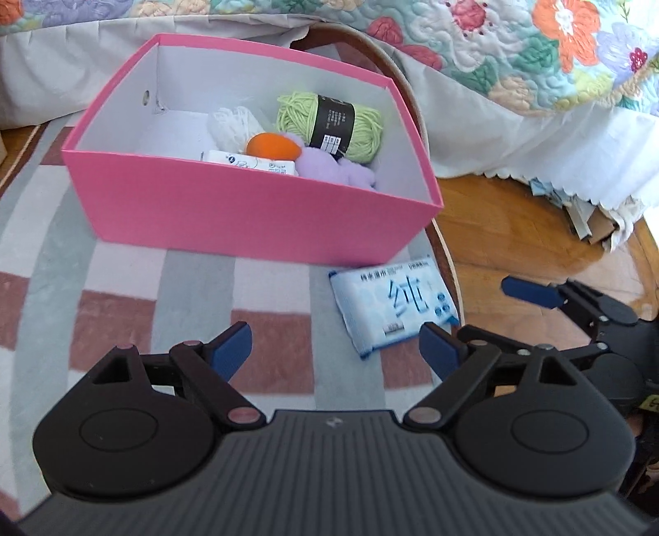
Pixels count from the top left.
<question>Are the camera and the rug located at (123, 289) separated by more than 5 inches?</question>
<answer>yes</answer>
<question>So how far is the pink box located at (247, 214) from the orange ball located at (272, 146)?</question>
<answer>It comes to 3.8 inches.</answer>
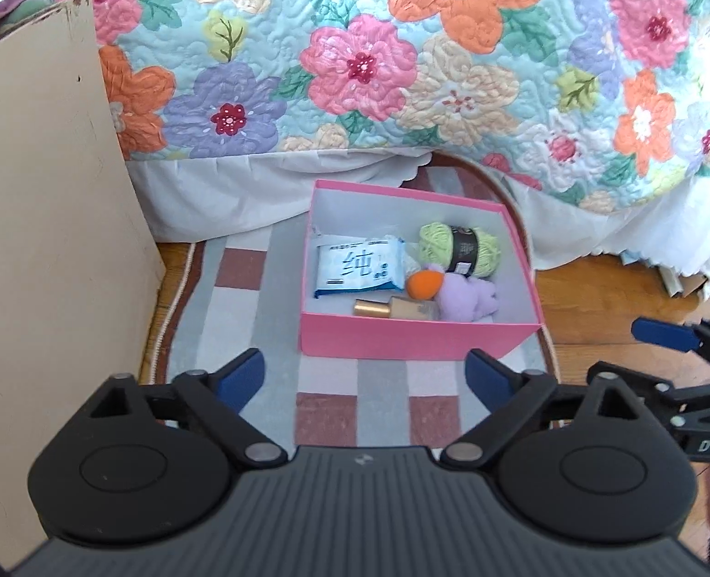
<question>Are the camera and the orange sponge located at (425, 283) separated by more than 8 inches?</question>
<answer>yes</answer>
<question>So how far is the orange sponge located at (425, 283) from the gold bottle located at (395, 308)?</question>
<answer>It comes to 2.1 inches.</answer>
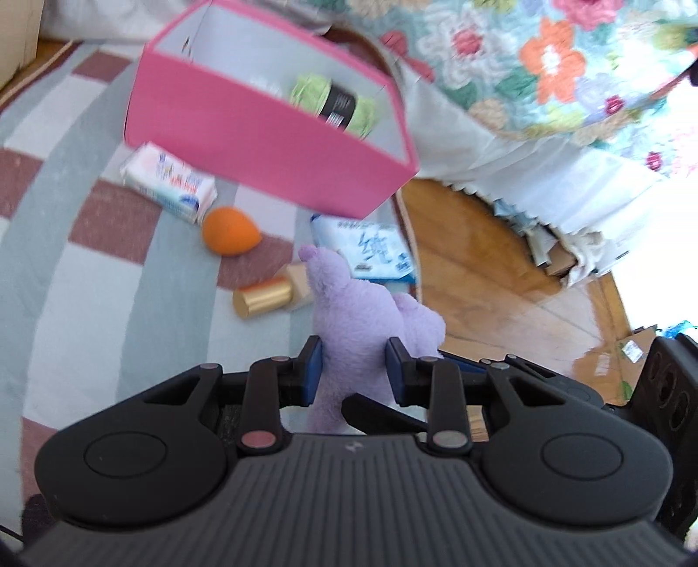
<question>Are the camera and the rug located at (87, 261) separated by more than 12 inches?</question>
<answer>no</answer>
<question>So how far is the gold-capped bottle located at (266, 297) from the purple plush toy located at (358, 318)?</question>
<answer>It comes to 4.7 inches.</answer>
